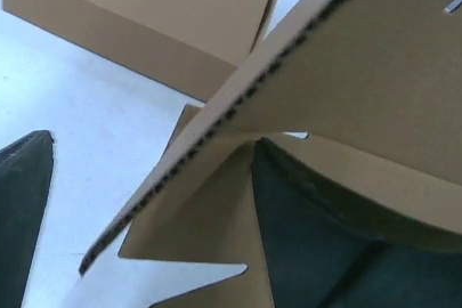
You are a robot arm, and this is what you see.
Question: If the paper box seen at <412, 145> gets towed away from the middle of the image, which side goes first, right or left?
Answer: right

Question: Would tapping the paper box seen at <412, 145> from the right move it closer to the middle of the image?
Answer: yes

